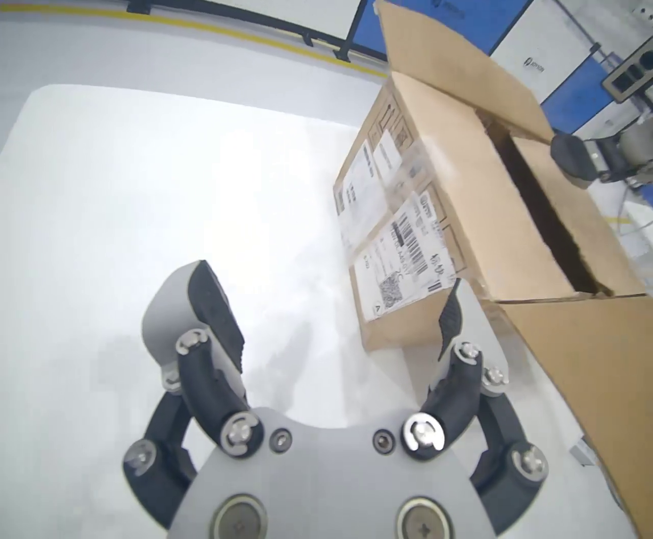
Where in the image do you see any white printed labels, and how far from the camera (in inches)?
(398,254), 8.7 inches
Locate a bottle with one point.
Not in this picture
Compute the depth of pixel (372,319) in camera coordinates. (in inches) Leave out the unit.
10.2
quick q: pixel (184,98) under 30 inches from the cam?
Yep
